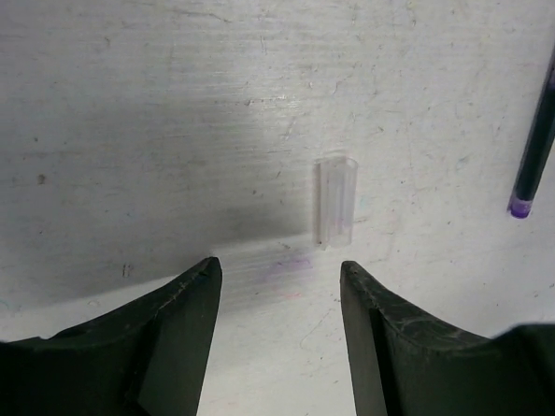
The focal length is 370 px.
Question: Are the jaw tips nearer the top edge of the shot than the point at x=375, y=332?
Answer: Yes.

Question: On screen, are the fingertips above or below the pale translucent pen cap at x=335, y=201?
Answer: Below.

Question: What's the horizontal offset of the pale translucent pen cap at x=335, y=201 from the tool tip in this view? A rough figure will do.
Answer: Right: 24 millimetres.

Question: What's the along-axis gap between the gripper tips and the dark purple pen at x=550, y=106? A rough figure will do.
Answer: 71 millimetres.

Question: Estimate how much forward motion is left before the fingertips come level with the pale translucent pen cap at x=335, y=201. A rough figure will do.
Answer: 28 millimetres.

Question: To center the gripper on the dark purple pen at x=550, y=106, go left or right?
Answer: Right.

